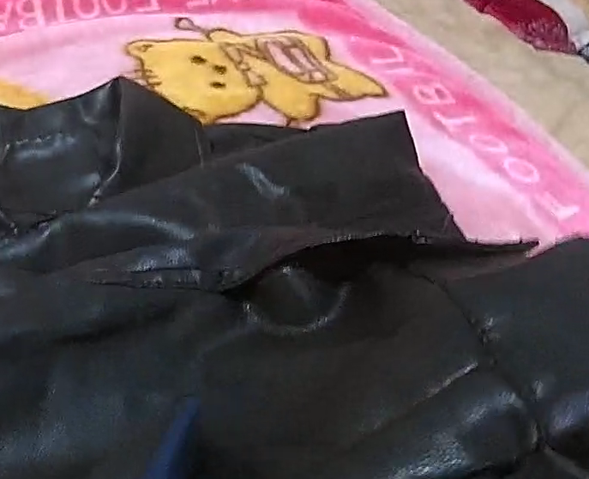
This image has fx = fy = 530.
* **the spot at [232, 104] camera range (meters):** 0.400
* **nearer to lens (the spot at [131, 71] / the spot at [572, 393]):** spot at [572, 393]
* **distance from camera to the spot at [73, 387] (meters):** 0.167
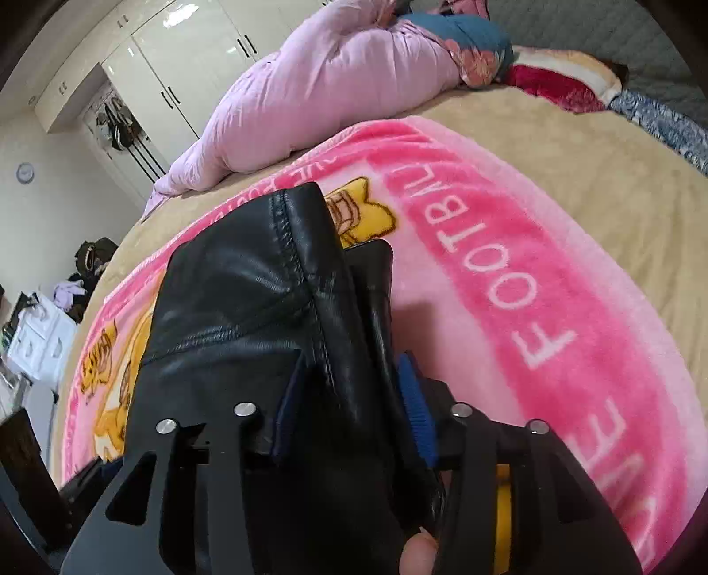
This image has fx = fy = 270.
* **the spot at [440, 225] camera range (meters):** 0.250
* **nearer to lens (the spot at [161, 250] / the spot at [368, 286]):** spot at [368, 286]
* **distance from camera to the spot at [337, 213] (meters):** 0.330
